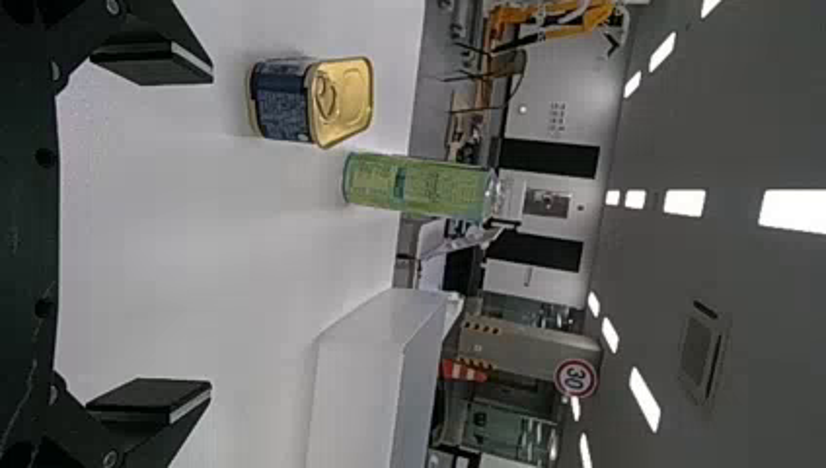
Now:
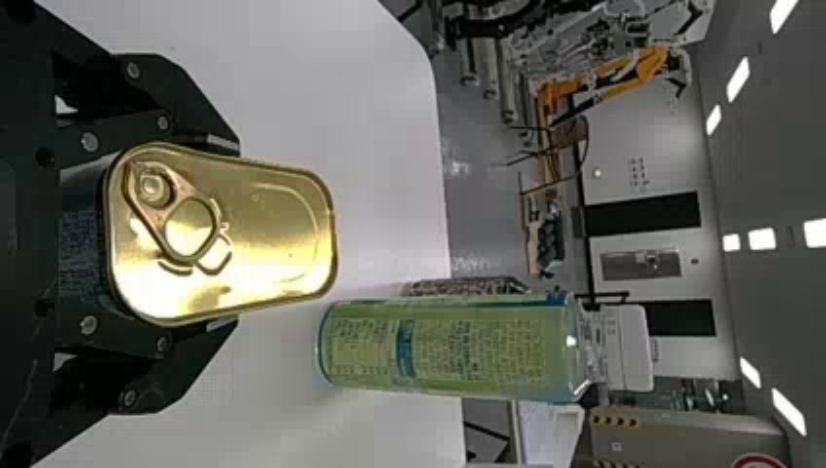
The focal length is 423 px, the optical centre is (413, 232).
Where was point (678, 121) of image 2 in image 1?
[603, 78]
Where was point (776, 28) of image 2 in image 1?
[705, 12]
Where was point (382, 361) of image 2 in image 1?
[384, 187]
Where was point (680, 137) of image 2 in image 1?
[601, 93]
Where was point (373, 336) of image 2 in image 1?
[380, 173]
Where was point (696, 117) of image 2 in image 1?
[618, 78]
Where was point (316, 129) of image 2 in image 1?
[359, 34]
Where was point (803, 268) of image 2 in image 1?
[658, 228]
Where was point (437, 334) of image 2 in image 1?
[420, 176]
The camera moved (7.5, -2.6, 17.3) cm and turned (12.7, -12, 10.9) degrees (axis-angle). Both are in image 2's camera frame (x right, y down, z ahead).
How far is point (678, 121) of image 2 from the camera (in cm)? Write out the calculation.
Same point in image 1: (603, 78)
Lens distortion: small
Corrected for the turn = (603, 78) rotated by (-12.7, 12, -10.9) degrees = (677, 124)
Parallax in y = 124 - 121 = 3 px, too small to triangulate
Depth by eye ≈ 705.8 cm
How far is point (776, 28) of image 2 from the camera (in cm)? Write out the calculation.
Same point in image 1: (705, 12)
Lens distortion: small
Corrected for the turn = (705, 12) rotated by (-12.7, 12, -10.9) degrees = (771, 34)
Parallax in y = 34 - 28 = 6 px, too small to triangulate
Depth by eye ≈ 468.4 cm
